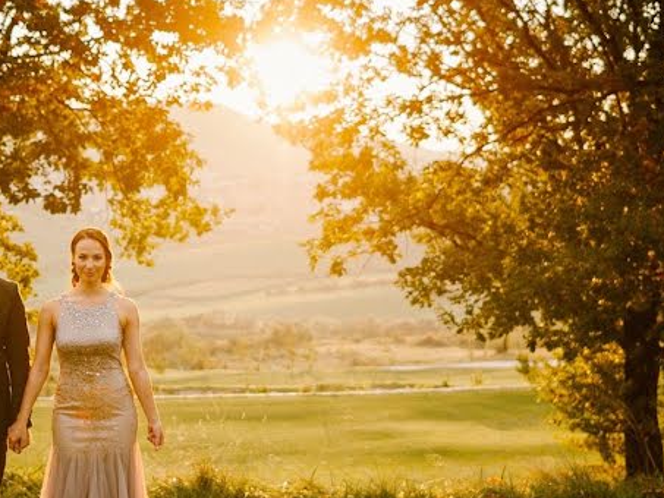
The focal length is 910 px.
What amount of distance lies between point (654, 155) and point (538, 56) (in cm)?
421

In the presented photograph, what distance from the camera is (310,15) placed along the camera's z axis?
1636 cm

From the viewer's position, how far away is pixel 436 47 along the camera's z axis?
16.6m

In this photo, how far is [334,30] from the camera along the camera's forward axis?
16.8 m

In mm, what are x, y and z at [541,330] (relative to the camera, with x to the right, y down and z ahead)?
(3261, 1269, 14613)

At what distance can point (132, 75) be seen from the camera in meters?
16.1

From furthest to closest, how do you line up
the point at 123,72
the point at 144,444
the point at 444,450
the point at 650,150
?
the point at 444,450, the point at 144,444, the point at 123,72, the point at 650,150

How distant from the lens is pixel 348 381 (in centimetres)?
5539

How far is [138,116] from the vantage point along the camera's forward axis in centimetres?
1705

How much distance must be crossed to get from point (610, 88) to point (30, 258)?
40.9 ft

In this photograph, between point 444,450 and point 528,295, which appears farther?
point 444,450

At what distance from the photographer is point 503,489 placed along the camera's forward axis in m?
11.2

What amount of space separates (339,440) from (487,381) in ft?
93.8

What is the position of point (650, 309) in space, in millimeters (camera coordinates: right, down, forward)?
(5237, 998, 15593)

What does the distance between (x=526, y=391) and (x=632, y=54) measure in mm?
28274

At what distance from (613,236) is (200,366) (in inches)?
2422

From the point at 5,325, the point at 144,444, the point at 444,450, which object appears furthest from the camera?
the point at 444,450

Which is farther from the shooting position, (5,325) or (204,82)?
(204,82)

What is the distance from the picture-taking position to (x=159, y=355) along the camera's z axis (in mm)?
74332

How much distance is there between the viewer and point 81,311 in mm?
7037

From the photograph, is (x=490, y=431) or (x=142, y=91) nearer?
(x=142, y=91)

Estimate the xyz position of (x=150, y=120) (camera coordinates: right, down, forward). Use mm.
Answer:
(-3488, -2461, 17085)

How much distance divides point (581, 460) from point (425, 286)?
9.32 meters
